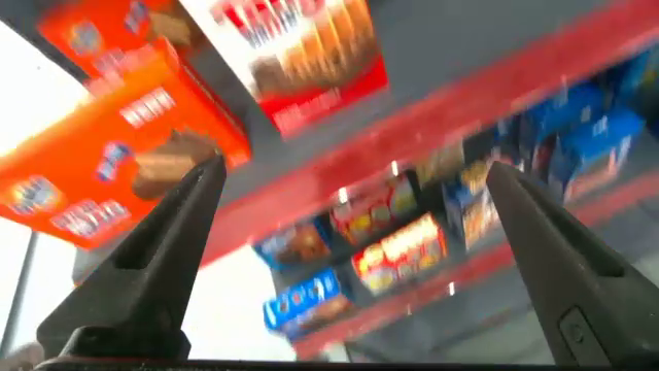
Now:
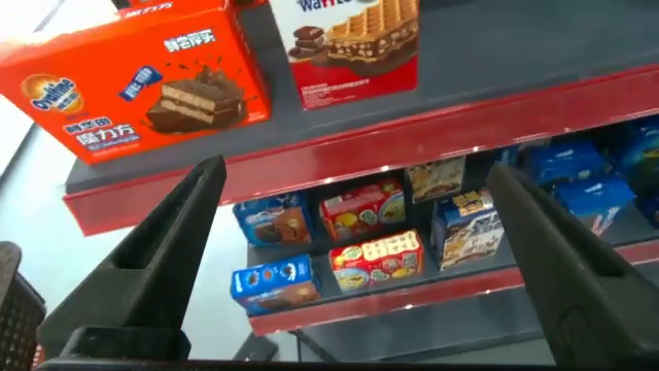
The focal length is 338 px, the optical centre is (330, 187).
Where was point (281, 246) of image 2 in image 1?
[303, 265]
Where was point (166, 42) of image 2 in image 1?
[126, 116]
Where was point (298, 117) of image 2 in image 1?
[279, 144]
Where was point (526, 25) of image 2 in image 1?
out of view
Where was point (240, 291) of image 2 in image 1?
[274, 320]
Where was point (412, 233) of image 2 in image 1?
[427, 217]
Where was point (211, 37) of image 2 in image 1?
[168, 99]
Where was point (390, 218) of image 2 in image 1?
[403, 209]
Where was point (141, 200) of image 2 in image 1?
hidden
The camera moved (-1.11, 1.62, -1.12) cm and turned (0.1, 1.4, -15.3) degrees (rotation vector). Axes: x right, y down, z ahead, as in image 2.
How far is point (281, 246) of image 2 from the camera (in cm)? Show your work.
Match in image 1: (303, 265)
Lens distortion: small
With the camera's turn undone = (303, 265) rotated by (-0.1, -1.4, 15.3) degrees = (275, 255)
Shift in y = 255 − 246 = 9 px, too small to triangulate
Estimated depth ≈ 69.7 cm
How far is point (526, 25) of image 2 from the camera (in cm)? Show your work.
Match in image 1: out of view, so can't triangulate
Estimated depth ≈ 31.5 cm
